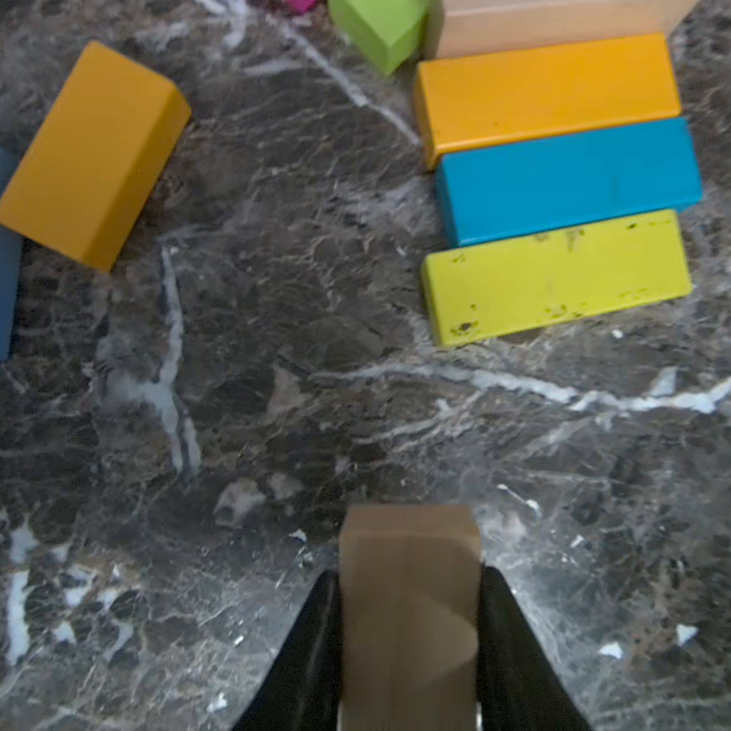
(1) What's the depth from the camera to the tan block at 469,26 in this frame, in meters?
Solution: 0.129 m
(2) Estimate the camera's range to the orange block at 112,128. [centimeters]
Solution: 12.5 cm
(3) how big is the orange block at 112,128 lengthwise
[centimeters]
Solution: 5.9 cm
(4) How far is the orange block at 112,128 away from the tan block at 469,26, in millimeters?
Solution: 114 mm
